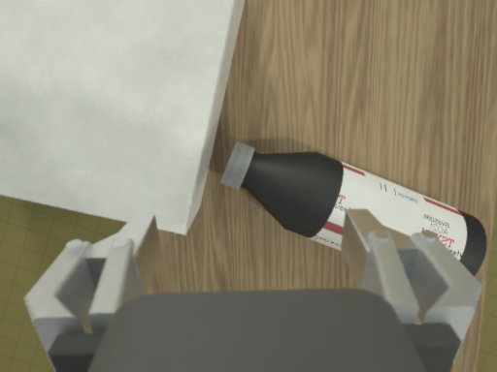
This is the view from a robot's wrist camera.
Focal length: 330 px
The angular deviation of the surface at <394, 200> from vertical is 48 degrees.
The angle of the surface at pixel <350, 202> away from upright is 75 degrees.
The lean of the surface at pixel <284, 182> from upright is 64 degrees.
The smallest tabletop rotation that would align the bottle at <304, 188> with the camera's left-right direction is 22 degrees.
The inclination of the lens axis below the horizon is 79 degrees.
